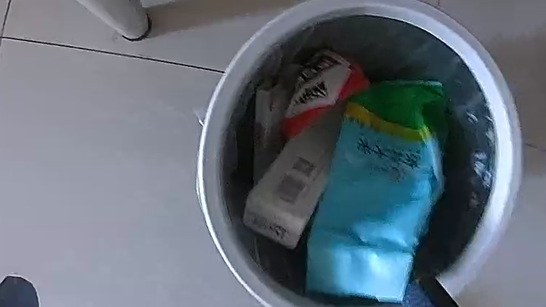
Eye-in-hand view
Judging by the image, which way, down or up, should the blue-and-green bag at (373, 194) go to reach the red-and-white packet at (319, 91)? up
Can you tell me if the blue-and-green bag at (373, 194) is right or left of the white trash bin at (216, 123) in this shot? right
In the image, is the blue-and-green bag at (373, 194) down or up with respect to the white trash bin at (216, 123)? down
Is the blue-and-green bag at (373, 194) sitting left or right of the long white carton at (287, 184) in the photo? right
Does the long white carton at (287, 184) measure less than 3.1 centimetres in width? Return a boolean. false
